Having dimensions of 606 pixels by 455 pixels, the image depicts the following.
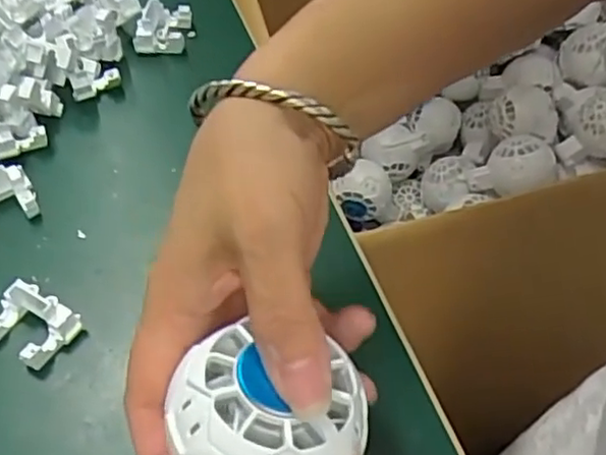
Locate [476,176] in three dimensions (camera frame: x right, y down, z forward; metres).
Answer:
(0.172, -0.050, 0.701)

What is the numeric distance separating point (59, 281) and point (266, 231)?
0.162 metres

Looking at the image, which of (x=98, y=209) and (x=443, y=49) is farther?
(x=98, y=209)

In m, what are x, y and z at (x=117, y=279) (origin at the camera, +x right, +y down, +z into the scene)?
(-0.089, 0.025, 0.324)

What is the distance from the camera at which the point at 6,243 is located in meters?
0.338

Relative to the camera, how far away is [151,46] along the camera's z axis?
424 millimetres

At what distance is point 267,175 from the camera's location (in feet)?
0.700

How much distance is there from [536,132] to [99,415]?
552mm

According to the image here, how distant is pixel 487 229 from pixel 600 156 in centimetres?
36.7

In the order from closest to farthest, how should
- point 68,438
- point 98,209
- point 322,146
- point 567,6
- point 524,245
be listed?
point 322,146, point 68,438, point 567,6, point 98,209, point 524,245

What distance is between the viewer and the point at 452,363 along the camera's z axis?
393 millimetres

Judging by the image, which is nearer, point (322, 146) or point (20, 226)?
point (322, 146)

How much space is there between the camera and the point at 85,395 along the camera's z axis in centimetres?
28.6

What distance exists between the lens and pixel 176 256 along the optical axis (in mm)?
214

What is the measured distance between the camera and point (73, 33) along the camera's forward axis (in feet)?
1.333

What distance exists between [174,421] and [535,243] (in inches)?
9.98

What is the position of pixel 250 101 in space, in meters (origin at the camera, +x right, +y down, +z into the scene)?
(-0.018, -0.041, 0.229)

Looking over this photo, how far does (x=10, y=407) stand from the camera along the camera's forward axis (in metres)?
0.281

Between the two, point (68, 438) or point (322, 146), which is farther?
point (68, 438)

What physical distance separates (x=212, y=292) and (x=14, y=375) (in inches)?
5.12

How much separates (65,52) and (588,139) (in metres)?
0.501

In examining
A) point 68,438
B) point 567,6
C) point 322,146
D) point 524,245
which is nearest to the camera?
point 322,146

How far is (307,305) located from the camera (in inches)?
7.71
